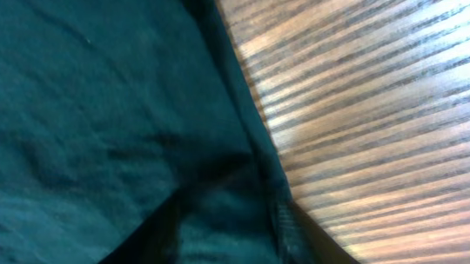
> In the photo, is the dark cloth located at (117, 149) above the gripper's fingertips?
Yes
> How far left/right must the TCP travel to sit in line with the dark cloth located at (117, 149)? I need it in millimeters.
43 to the left
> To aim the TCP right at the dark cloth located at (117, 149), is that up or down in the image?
up
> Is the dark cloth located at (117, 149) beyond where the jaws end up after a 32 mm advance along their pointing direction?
No
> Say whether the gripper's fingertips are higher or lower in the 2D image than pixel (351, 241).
Higher
